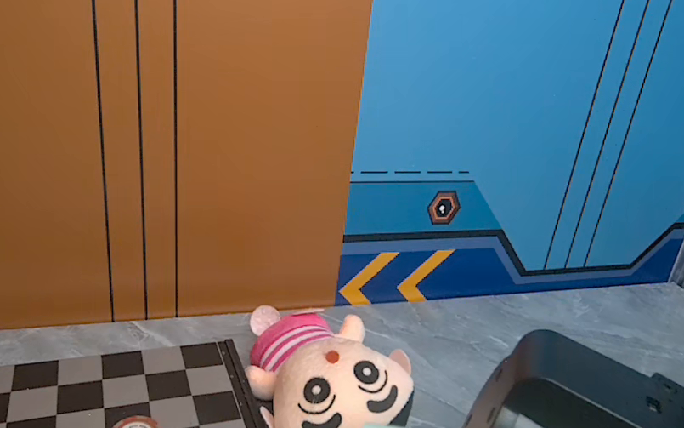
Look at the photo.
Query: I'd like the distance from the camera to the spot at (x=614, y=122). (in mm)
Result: Around 798 millimeters
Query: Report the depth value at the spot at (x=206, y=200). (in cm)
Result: Around 63.1 centimeters
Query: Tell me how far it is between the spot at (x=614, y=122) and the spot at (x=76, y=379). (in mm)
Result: Around 717 millimeters
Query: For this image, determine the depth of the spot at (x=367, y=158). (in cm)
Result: Around 68.9 centimeters
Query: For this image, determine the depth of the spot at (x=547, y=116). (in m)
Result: Around 0.757 meters
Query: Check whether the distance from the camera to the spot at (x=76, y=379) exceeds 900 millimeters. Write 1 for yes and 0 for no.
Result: 0
